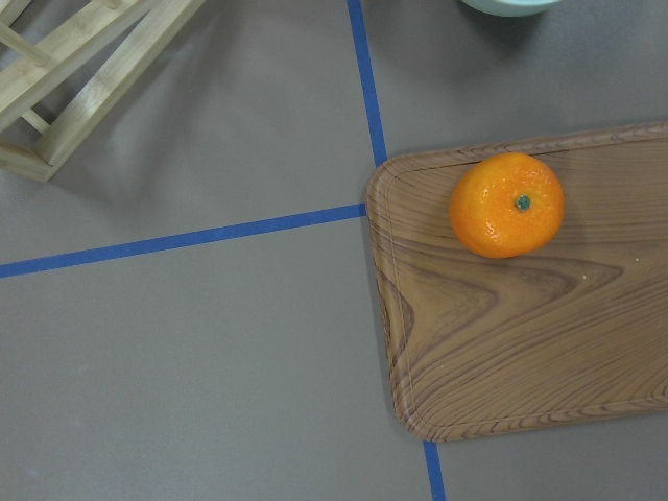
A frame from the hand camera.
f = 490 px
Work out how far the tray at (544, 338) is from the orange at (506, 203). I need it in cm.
That's roughly 11.7 cm.
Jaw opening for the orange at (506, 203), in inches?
2.8 in
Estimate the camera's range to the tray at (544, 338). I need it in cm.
Approximately 36.0 cm.
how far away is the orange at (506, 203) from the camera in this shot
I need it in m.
The camera is 0.310 m from the orange at (506, 203).
